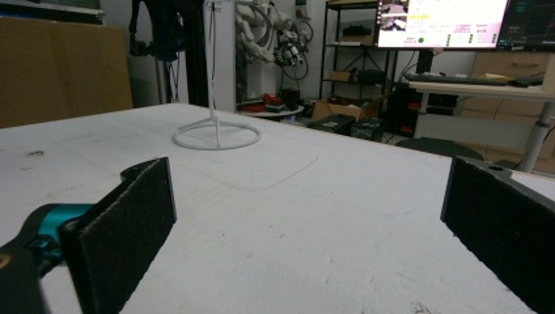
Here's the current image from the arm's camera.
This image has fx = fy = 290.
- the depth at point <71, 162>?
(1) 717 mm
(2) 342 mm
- 2
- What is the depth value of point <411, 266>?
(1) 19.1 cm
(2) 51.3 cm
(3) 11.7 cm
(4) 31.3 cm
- 1
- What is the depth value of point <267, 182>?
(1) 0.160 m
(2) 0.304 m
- 2
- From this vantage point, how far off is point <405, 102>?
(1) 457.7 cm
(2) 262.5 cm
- 2
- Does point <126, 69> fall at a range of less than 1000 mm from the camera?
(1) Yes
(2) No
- 2
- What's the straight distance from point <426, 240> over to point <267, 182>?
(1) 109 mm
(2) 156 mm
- 2
